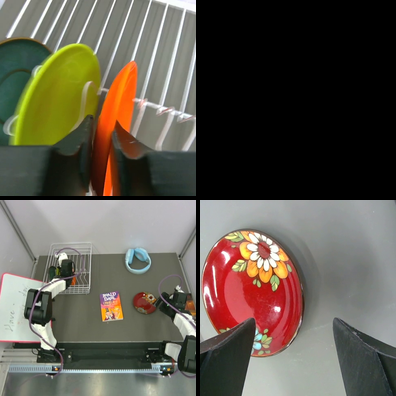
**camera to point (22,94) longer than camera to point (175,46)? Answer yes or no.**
No.

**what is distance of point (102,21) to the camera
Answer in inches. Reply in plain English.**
The estimated depth of point (102,21) from the camera is 11.1 inches.

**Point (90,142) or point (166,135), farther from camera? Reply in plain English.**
Of the pair point (90,142) and point (166,135), the one farther out is point (166,135).

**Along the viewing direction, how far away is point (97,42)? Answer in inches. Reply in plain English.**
From the look of it, point (97,42) is 10.8 inches from the camera.

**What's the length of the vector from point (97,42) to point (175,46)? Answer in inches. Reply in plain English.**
Point (97,42) and point (175,46) sit about 5.3 inches from each other.

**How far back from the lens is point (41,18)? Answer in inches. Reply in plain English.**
From the viewpoint of this photo, point (41,18) is 11.2 inches away.

